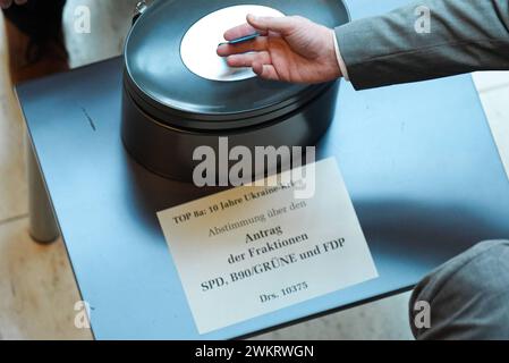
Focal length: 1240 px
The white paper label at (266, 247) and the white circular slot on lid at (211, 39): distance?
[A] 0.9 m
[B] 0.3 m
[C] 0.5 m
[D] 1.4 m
B
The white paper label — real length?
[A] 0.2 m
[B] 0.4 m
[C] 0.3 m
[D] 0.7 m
C
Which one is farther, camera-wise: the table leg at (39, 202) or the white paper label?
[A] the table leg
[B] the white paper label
A
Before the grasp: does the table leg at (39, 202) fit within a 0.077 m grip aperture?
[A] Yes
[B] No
A
